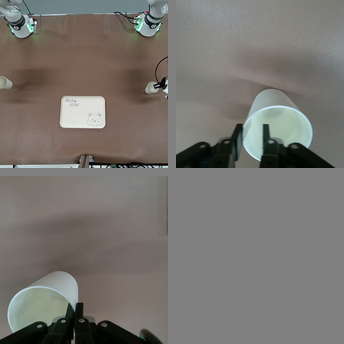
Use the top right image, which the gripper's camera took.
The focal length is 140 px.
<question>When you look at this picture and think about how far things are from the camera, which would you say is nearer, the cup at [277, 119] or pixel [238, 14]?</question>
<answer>pixel [238, 14]</answer>
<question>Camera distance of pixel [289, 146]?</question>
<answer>about 110 mm</answer>
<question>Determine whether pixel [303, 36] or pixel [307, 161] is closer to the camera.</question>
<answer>pixel [307, 161]</answer>
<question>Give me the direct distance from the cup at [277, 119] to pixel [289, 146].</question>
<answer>about 106 mm</answer>
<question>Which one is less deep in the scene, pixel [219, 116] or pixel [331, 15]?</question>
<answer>pixel [331, 15]</answer>
